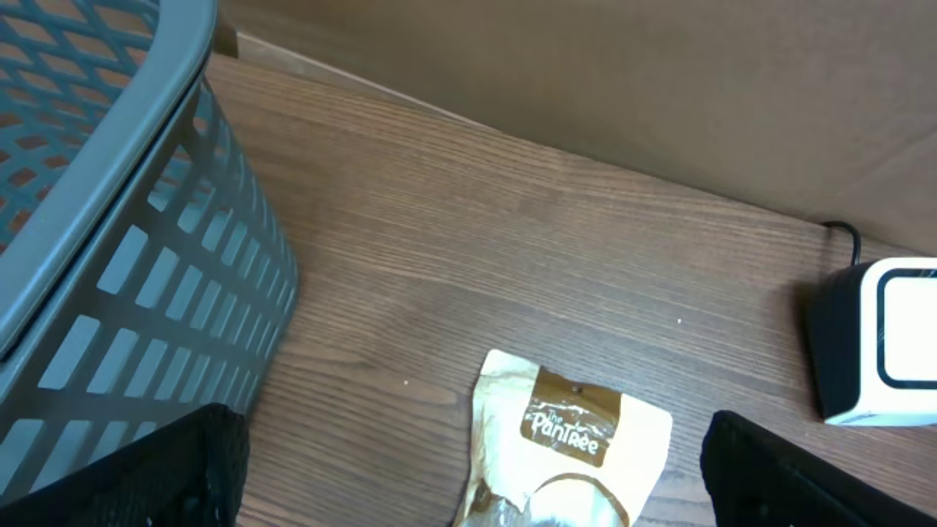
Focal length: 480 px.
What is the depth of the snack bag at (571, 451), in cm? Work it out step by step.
True span ≈ 14.9 cm
Edge pixels: (471, 437), (664, 465)
Apparent span = sqrt((664 - 471)^2 + (465 - 437)^2) = 195 px
Distance = focal length * true span / apparent span = 480 * 14.9 / 195 = 36.7 cm
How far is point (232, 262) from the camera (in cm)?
26.0
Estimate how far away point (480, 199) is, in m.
0.453
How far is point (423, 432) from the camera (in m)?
0.377
